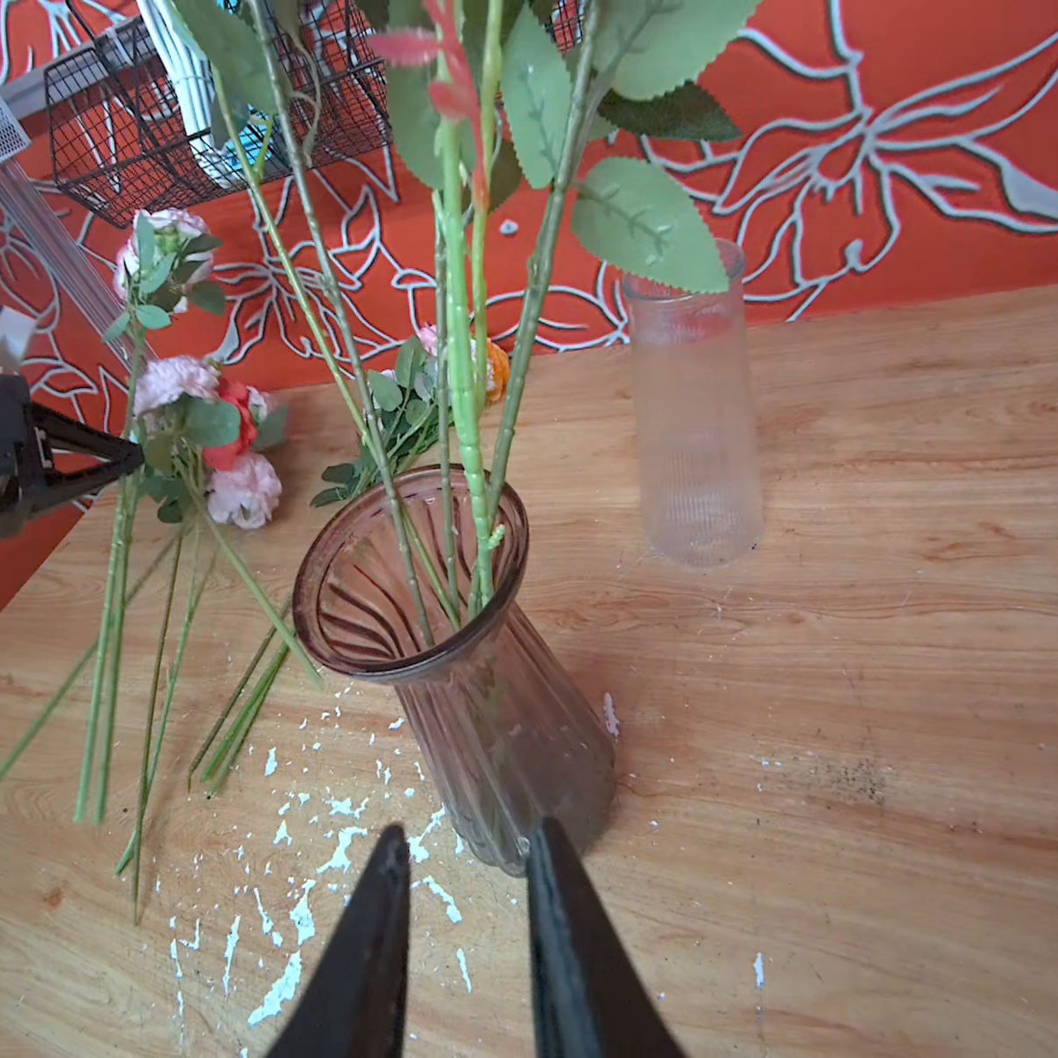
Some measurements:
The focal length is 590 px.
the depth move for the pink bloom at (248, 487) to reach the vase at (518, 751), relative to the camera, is closer
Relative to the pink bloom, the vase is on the right in the image.
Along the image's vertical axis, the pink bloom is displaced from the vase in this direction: up.
